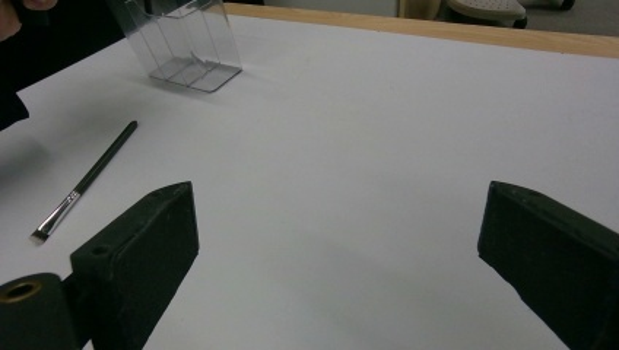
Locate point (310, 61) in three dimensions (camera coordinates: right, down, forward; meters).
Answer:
(0.001, -0.136, 0.384)

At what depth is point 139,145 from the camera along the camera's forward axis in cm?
31.5

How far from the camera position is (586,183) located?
214 mm

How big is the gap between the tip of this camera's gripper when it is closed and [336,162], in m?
0.149

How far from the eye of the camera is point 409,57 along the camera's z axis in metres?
0.359

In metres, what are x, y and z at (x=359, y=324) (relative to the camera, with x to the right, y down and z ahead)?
(0.028, 0.082, 0.172)

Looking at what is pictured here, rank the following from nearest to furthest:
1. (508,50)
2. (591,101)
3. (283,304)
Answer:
(283,304) < (591,101) < (508,50)

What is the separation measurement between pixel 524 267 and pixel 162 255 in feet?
0.294

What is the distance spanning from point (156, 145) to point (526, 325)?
31.9cm

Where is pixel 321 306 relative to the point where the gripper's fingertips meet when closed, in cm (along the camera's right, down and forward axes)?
(-0.1, 7.0, 6.9)

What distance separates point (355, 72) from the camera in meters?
0.354

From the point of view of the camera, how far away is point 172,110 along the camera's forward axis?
0.352 meters

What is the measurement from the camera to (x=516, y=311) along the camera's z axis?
0.165 metres

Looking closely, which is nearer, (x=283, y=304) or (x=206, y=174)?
(x=283, y=304)

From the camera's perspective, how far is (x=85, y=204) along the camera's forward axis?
0.876 ft

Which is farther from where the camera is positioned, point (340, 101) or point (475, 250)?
point (340, 101)

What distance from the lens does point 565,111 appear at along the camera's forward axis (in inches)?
10.41

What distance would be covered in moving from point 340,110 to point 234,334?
21.4 centimetres

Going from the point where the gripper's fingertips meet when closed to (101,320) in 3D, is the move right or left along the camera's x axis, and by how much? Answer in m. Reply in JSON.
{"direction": "left", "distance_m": 0.048}

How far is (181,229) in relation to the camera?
0.269 feet

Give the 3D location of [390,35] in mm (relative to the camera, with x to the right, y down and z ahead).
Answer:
(104, -177, 402)

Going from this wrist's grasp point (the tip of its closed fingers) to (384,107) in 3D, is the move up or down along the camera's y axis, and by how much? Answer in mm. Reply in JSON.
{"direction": "up", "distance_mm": 71}

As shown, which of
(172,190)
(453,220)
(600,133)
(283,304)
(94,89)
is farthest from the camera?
(94,89)

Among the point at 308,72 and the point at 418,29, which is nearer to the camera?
the point at 308,72

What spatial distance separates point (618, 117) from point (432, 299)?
224 millimetres

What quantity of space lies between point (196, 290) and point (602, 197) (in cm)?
26.7

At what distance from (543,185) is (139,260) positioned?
24.8 cm
